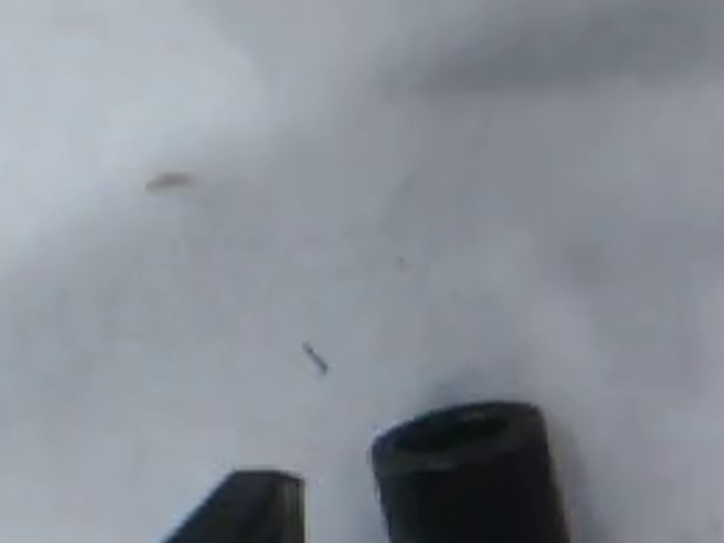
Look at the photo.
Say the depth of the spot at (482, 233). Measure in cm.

14.6

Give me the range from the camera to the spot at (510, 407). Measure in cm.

14.7

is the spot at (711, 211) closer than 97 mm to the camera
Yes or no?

No.

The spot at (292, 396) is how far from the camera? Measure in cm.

14.9

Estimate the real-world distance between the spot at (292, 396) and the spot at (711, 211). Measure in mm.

49

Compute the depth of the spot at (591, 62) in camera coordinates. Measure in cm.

14.3

